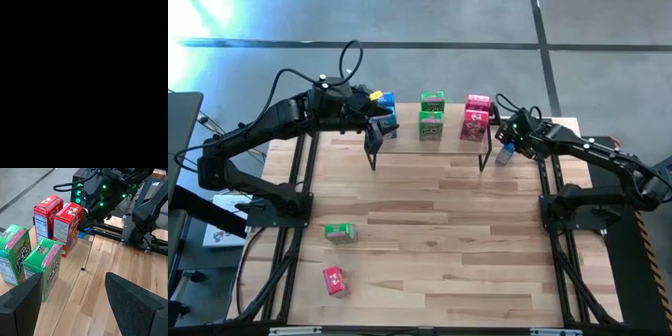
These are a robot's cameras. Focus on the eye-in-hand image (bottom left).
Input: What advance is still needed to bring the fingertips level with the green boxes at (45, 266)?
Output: 125 mm
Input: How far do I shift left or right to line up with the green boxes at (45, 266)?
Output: 38 mm to the left
